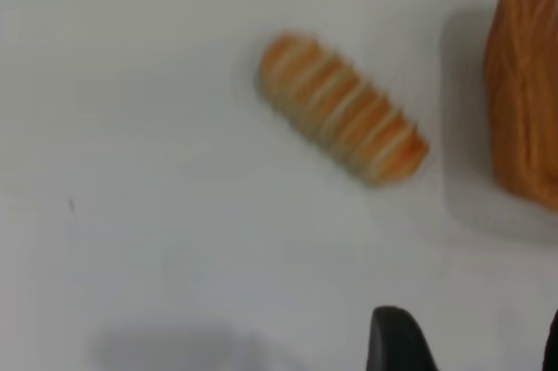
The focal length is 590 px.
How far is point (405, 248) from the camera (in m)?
0.451
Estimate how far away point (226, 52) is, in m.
0.474
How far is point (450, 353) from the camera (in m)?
0.438
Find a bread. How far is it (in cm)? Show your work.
Pixel: (342, 107)
Opposite edges: (266, 48), (414, 172)
Apparent size = sqrt((414 - 266)**2 + (172 - 48)**2) = 193 px
Actual size ~ 14.4 cm
Distance = focal length * actual size / apparent size = 590 * 14.4 / 193 = 44.0 cm
